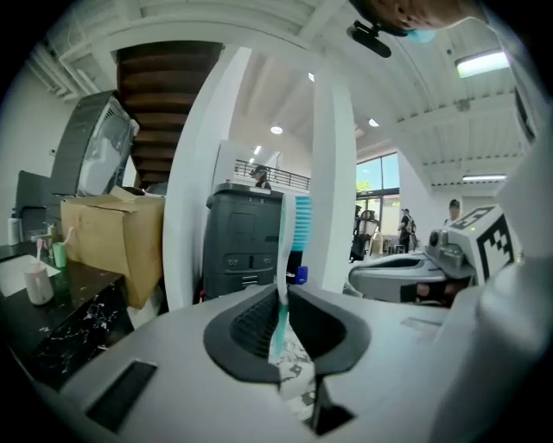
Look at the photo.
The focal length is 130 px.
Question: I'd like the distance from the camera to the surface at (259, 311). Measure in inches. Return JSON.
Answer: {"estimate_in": 3.1}

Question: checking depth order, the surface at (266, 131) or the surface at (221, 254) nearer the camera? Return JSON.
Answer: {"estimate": "surface at (221, 254)"}

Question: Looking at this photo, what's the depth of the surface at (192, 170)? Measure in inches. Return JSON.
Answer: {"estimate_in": 25.2}

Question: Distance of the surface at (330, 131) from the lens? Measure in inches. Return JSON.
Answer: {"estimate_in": 28.3}

